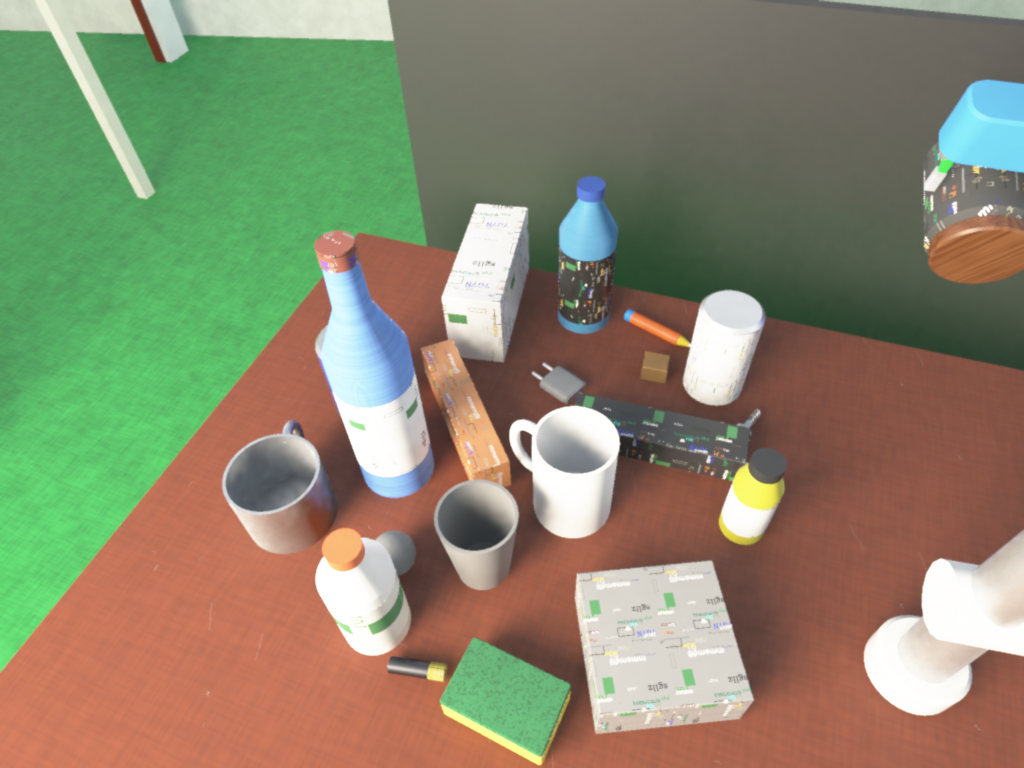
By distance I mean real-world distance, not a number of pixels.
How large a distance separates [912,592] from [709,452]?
218 millimetres

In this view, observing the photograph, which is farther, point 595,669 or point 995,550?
point 995,550

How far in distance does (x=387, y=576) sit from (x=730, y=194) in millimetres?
747

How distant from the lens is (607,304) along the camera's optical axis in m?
0.84

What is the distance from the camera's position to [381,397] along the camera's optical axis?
0.60m

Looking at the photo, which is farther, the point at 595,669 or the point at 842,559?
the point at 842,559

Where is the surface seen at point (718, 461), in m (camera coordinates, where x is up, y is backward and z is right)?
(-0.079, -0.698, 0.210)

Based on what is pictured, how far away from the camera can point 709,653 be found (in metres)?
0.55

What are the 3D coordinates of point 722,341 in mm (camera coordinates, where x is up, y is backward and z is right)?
(43, -702, 215)

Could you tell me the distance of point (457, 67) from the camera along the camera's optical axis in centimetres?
100.0

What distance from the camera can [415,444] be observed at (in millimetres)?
672

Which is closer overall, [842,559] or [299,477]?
[842,559]

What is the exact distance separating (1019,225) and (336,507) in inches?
25.57

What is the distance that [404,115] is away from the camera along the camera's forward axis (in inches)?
104.25

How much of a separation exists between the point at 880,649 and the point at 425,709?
382 millimetres

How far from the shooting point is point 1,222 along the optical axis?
228.0cm

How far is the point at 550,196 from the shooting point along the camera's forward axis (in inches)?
43.63

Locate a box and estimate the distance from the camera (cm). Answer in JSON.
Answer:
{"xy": [487, 282], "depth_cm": 78.6}
